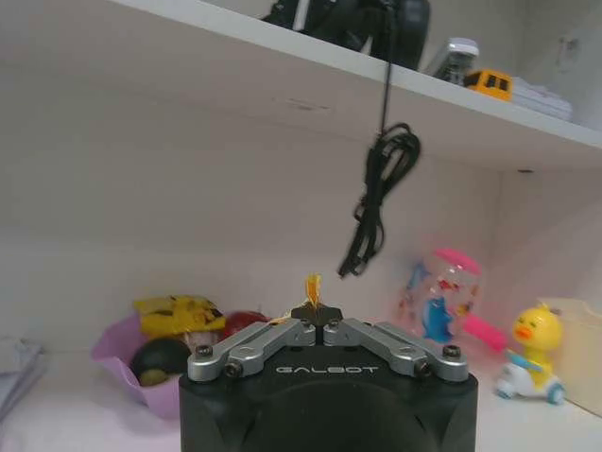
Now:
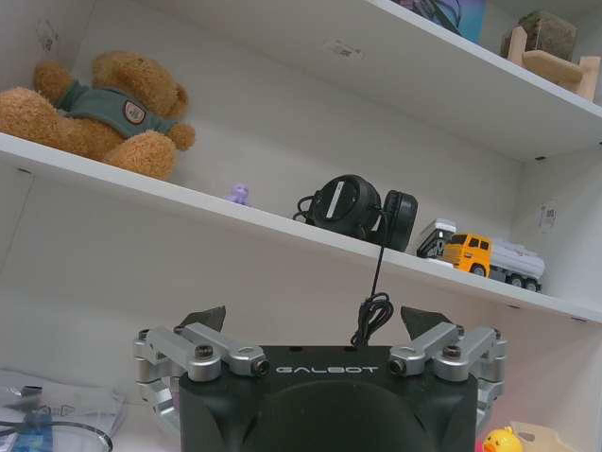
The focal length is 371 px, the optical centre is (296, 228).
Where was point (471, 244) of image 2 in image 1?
[486, 83]
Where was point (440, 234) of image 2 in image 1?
[454, 63]
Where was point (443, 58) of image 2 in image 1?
out of view
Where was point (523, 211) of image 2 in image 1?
[532, 52]
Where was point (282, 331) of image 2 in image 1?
[249, 231]
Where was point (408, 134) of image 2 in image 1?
out of view
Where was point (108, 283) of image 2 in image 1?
out of view
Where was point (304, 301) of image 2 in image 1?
[274, 189]
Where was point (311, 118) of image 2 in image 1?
out of view
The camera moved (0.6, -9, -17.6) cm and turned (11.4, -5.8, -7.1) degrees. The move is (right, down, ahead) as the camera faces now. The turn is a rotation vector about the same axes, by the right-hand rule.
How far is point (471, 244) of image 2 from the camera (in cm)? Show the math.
Match in image 1: (486, 83)
Lens distortion: small
With the camera's turn undone = (486, 83) rotated by (-11.4, 5.8, 7.1) degrees = (537, 183)
Shift in x = 537 - 471 = 66 px
Pixels from centre = 537 - 296 = 241 px
Depth = (focal length × move right - pixels from centre × move ahead) / shift = (371 × 0.6 - 241 × (-17.6)) / 66 = (222.6 - (-4241.6)) / 66 = 4464.2 / 66 = 67.6 cm
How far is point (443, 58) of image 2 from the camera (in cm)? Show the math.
Match in image 1: out of view, so can't triangulate
Depth ≈ 58.3 cm
